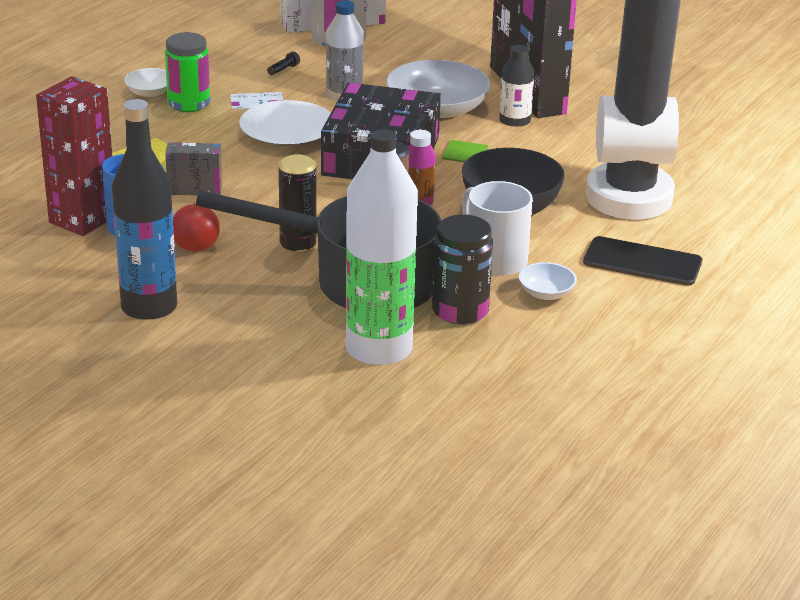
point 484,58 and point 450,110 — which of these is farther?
point 484,58

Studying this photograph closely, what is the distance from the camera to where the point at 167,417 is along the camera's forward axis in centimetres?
213.9

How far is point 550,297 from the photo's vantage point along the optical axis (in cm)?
236.0

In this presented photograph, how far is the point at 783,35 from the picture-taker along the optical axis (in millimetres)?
3140

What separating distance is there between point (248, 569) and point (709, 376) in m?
0.685

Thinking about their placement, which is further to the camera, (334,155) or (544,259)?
(334,155)

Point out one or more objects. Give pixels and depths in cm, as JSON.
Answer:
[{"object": "mug", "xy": [503, 221], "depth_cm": 238.5}, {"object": "jar", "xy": [187, 72], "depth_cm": 278.4}]

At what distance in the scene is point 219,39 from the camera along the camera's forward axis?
3.069 m

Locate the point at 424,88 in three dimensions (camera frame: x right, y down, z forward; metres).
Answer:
(0.041, -0.354, 2.904)

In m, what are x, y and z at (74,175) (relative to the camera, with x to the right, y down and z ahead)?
(-0.459, -0.175, 2.443)

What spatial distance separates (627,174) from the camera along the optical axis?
2.557 metres

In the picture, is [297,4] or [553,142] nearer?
[553,142]

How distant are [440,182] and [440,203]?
64 millimetres

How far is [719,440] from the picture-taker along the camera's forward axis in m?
2.126

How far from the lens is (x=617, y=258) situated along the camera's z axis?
8.081 ft

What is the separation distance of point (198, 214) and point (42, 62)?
69.6 cm

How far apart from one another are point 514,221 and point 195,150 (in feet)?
1.665

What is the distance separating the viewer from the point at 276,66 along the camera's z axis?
2.939 m
